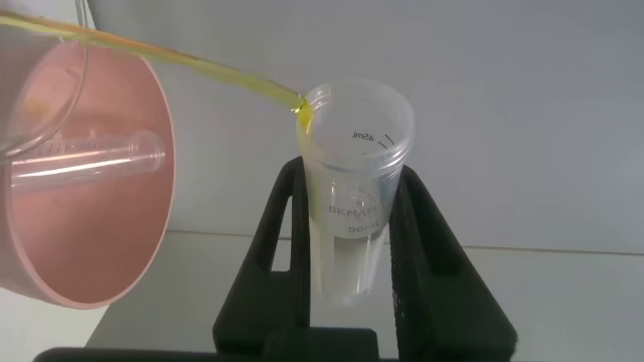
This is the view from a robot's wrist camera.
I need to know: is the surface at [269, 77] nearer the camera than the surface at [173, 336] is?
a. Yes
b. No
a
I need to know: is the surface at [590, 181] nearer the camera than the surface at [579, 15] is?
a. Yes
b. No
b
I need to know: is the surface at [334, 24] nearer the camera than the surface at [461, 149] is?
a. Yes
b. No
a
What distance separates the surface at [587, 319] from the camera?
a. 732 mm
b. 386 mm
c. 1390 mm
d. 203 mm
b
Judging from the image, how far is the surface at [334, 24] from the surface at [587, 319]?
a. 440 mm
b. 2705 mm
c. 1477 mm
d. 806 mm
a
